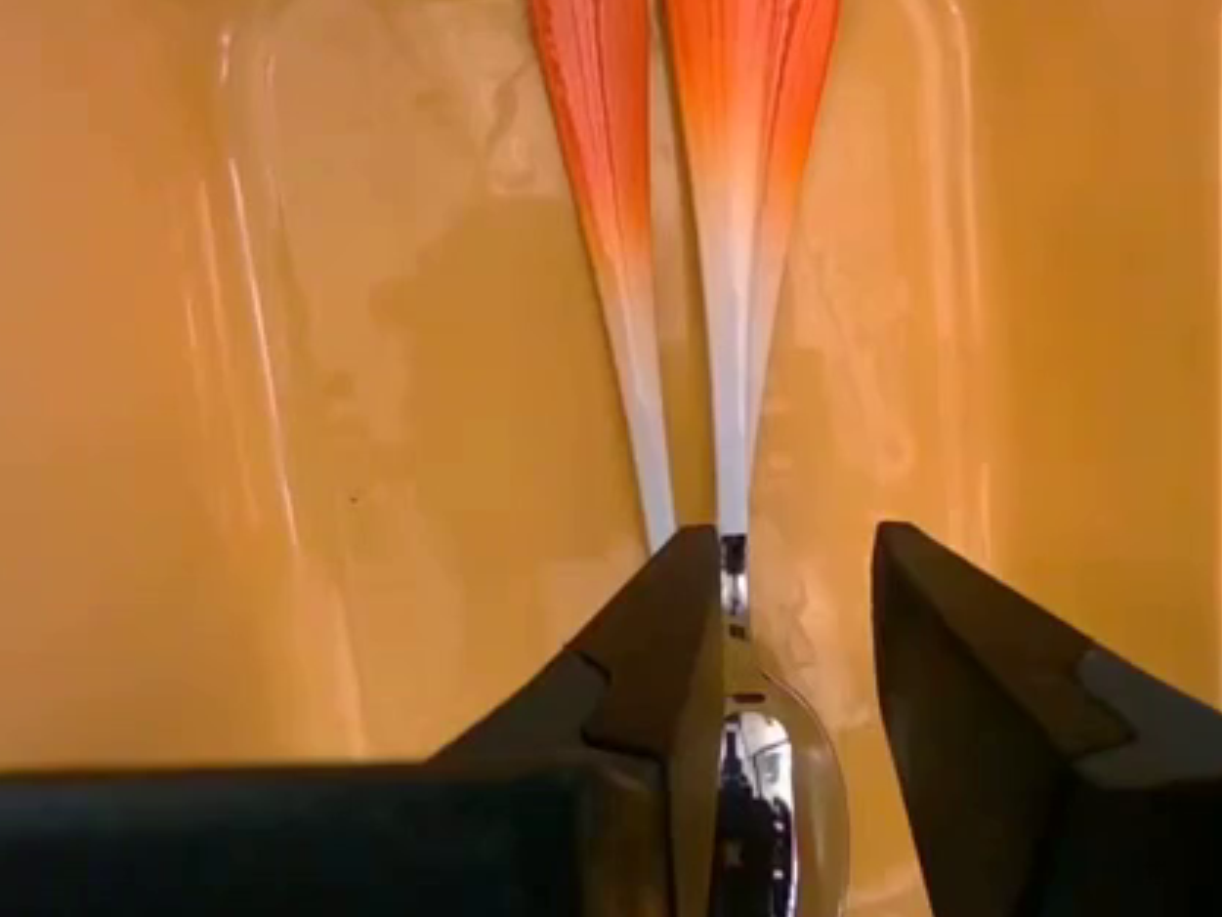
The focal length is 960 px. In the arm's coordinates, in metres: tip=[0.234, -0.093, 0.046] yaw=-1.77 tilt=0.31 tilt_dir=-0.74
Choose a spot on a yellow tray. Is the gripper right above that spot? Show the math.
Yellow tray: at (112, 341)
Going straight down, the gripper lands at: (721, 523)
Offset right in the picture ≈ -0.073 m
Offset up in the picture ≈ 0.028 m
Picture right, in the arm's axes = (cos(yaw), sin(yaw)) = (cos(-1.77), sin(-1.77)) = (-0.198, -0.980)
Picture up, in the arm's axes = (-sin(yaw), cos(yaw)) = (0.980, -0.198)
Move = offset right * picture right + offset up * picture up = -0.073 * (-0.198, -0.980) + 0.028 * (0.980, -0.198) = (0.042, 0.066) m
New position = tip + move = (0.234, -0.093) + (0.042, 0.066) = (0.276, -0.027) m
Length of the move = sqrt(0.042^2 + 0.066^2) = 0.078 m
Lined up (within 0.02 m)? 0.078 >= 0.02, so no
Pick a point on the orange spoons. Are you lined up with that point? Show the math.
Orange spoons: at (693, 121)
Going straight down, the gripper lands at: (721, 523)
Offset right in the picture ≈ -0.004 m
Offset up in the picture ≈ 0.060 m
Picture right, in the arm's axes = (cos(yaw), sin(yaw)) = (cos(-1.77), sin(-1.77)) = (-0.198, -0.980)
Picture up, in the arm's axes = (-sin(yaw), cos(yaw)) = (0.980, -0.198)
Move = offset right * picture right + offset up * picture up = -0.004 * (-0.198, -0.980) + 0.060 * (0.980, -0.198) = (0.060, -0.008) m
New position = tip + move = (0.234, -0.093) + (0.060, -0.008) = (0.294, -0.101) m
Length of the move = sqrt(0.060^2 + (-0.008)^2) = 0.061 m
Lined up (within 0.02 m)? 0.061 >= 0.02, so no
